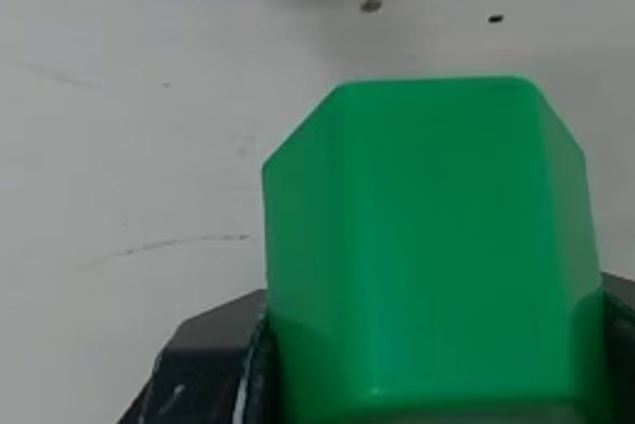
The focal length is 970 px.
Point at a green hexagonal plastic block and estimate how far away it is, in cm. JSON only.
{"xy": [432, 263], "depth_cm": 7.7}
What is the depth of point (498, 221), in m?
0.080
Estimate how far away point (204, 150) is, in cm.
11.1
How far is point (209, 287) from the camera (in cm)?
10.3
